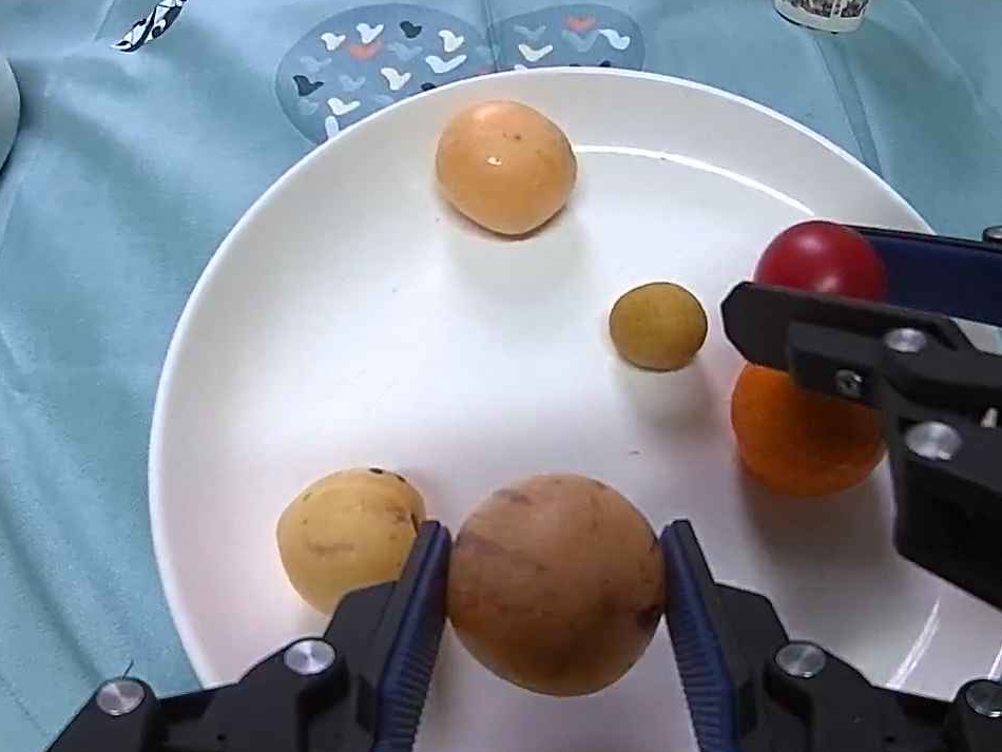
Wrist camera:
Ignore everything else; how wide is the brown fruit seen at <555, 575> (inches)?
I'd estimate 1.4 inches.

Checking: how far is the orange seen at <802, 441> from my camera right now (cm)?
Somewhere near 15.3 centimeters.

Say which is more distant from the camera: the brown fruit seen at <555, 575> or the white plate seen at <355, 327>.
The white plate sits farther back.

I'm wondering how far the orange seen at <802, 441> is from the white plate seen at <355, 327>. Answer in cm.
Straight line: 13.1 centimeters.

